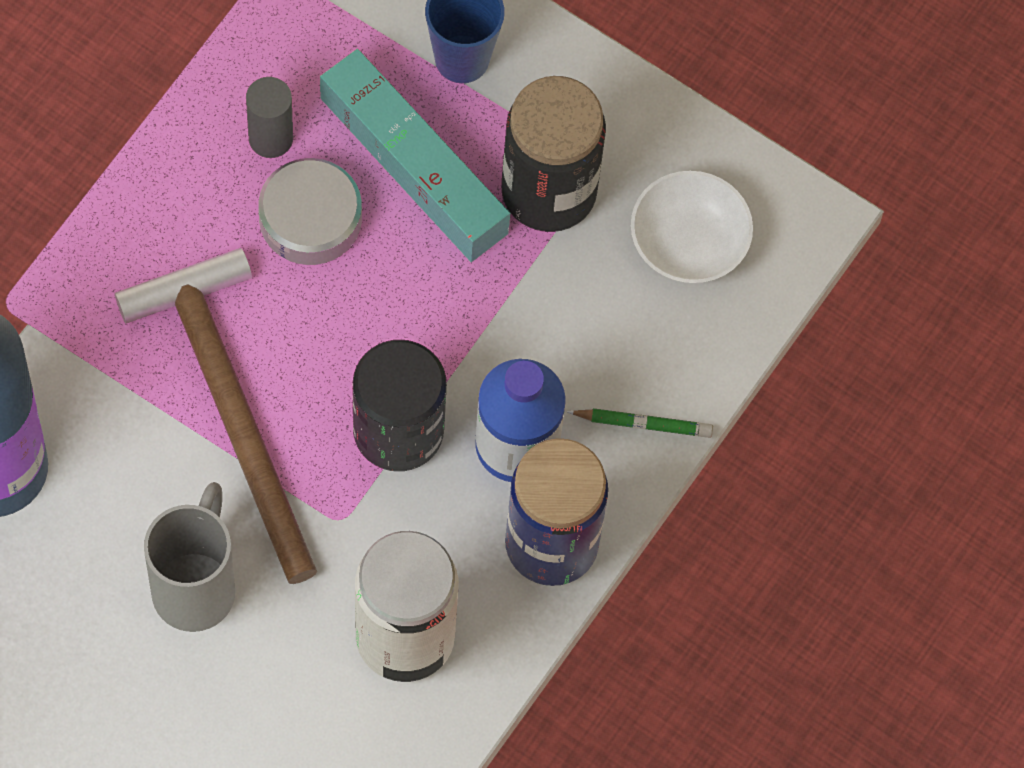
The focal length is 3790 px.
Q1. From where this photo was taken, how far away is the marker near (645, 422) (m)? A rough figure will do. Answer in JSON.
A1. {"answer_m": 3.1}

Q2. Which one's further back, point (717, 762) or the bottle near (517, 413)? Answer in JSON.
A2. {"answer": "point (717, 762)"}

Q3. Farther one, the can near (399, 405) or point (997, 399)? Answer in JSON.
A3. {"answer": "point (997, 399)"}

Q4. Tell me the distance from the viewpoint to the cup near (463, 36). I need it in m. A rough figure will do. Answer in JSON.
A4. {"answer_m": 3.2}

